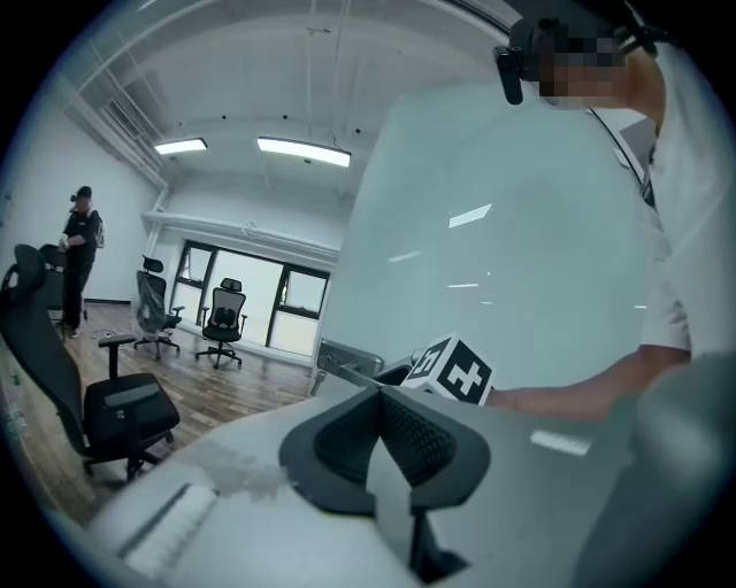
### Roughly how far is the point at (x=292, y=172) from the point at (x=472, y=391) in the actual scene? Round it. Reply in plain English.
The actual distance between the point at (x=292, y=172) and the point at (x=472, y=391) is close to 3.4 m.

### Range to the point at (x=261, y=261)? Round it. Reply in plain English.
The estimated depth of the point at (x=261, y=261) from the camera is 2.8 m.

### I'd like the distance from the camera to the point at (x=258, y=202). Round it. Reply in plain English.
The estimated depth of the point at (x=258, y=202) from the camera is 2.5 m.

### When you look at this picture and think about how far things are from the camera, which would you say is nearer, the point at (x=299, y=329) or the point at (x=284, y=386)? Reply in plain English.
In the depth comparison of the point at (x=299, y=329) and the point at (x=284, y=386), the closer one is the point at (x=284, y=386).

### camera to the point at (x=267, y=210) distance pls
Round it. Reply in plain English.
The point at (x=267, y=210) sits 2.5 m from the camera.

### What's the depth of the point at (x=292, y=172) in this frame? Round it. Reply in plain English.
The z-distance from the camera to the point at (x=292, y=172) is 2.4 m.

